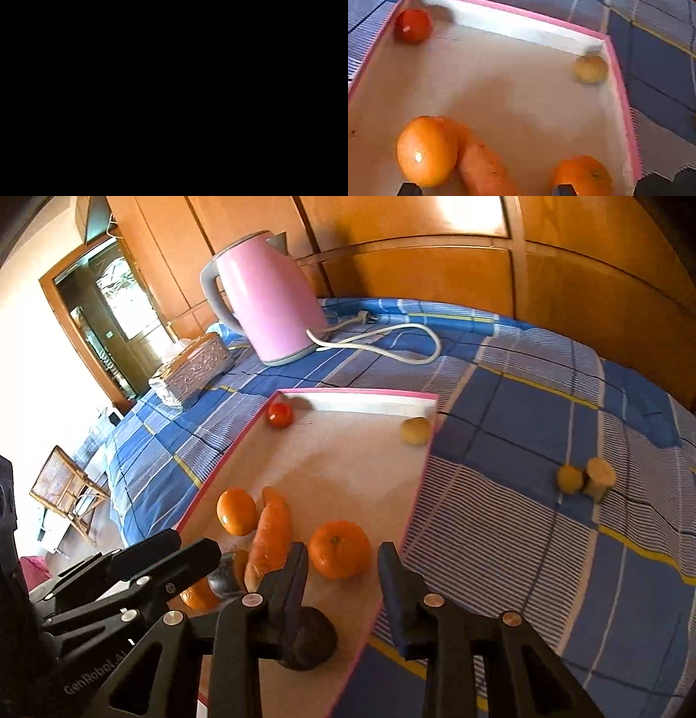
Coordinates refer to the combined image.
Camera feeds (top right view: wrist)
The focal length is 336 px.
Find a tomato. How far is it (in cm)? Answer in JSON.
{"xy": [412, 26], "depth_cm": 25.5}
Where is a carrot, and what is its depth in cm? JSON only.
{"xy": [497, 191], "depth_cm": 17.1}
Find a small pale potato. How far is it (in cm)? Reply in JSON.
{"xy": [589, 69], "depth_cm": 27.2}
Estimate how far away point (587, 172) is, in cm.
18.3
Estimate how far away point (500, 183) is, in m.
0.175
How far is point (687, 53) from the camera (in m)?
0.378
